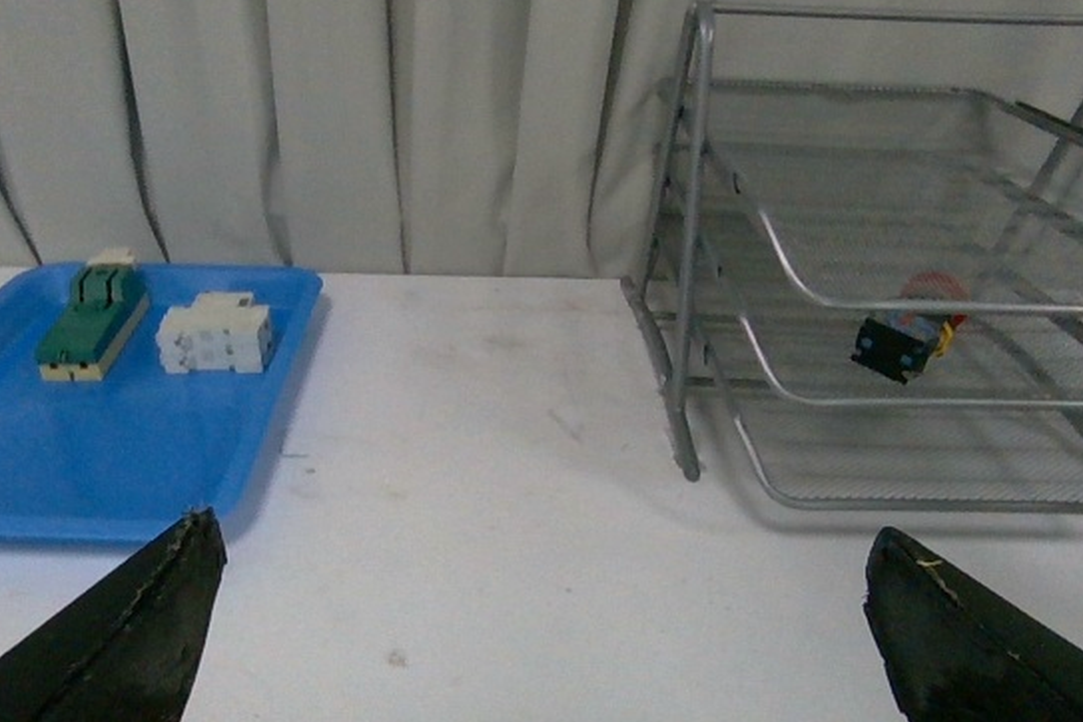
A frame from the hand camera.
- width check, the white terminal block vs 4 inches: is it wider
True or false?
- false
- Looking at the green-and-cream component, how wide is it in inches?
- roughly 2.1 inches
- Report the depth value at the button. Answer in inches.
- roughly 19.7 inches
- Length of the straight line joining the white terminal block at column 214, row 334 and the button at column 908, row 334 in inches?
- roughly 18.7 inches
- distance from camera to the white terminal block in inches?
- roughly 23.2 inches
